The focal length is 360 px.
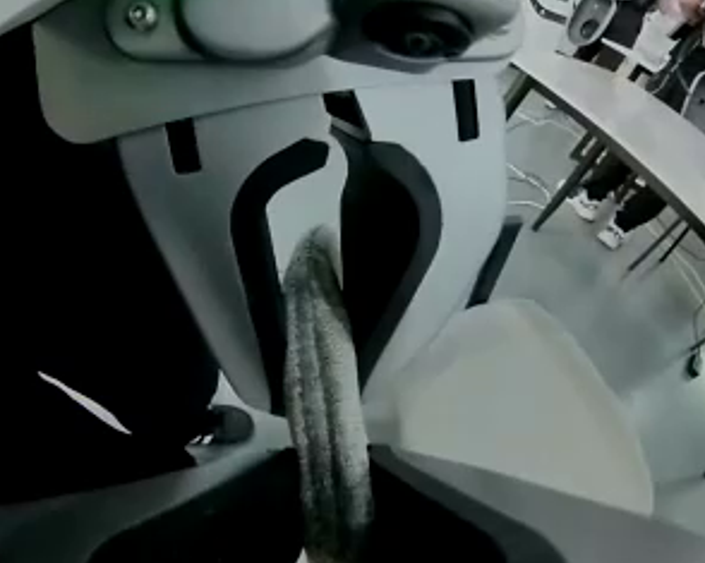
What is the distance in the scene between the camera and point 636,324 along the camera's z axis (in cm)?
132.8

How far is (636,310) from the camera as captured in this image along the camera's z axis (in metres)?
1.382

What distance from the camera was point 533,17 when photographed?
2994 millimetres

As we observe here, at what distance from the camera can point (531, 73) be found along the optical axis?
0.620 metres
